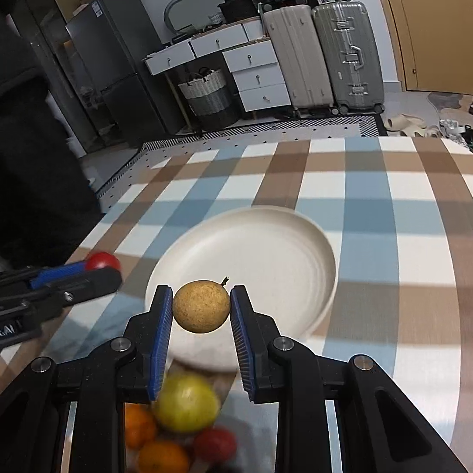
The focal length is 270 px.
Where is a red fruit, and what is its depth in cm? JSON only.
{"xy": [215, 445], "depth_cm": 14.1}
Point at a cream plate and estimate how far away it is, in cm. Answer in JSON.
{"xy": [270, 250], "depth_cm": 29.2}
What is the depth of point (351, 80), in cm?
131.6
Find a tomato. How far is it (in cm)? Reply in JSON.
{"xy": [99, 260], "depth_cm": 16.7}
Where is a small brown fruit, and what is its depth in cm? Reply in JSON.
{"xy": [200, 303], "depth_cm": 11.6}
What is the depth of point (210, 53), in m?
1.621
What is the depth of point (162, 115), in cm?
223.6
